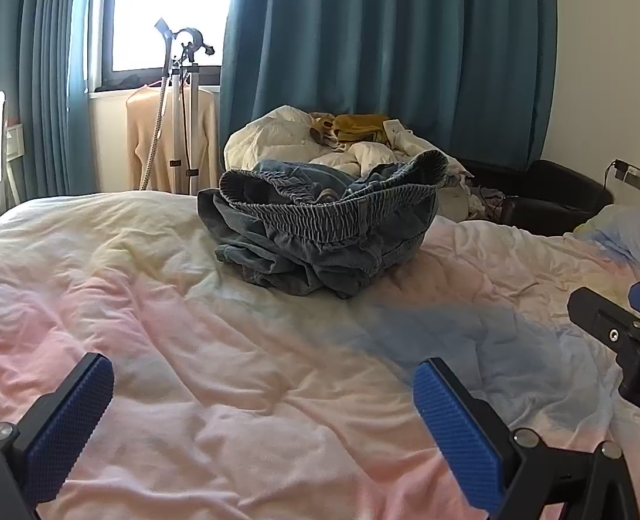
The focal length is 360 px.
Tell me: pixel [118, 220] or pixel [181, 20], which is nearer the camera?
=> pixel [118, 220]
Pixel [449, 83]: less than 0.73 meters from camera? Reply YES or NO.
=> NO
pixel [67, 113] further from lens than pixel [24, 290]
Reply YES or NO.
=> YES
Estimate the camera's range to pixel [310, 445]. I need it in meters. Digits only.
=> 0.253
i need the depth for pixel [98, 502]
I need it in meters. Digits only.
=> 0.165
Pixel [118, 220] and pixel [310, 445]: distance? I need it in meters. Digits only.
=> 0.436
